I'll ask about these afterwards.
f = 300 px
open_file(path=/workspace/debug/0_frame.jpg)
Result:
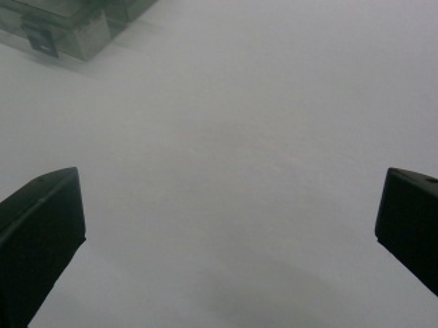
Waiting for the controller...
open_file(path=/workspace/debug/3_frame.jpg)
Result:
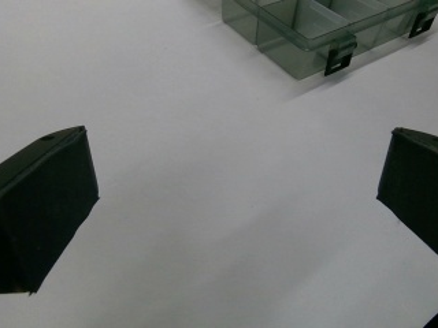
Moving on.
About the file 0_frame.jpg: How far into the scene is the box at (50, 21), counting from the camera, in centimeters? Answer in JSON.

{"result_cm": 22.2}

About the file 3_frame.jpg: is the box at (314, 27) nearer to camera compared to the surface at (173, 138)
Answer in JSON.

{"result": false}

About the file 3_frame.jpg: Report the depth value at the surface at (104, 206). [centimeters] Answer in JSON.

{"result_cm": 18.4}

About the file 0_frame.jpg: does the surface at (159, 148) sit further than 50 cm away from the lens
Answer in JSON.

{"result": false}

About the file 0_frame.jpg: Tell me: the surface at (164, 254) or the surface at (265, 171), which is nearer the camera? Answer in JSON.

{"result": "surface at (164, 254)"}

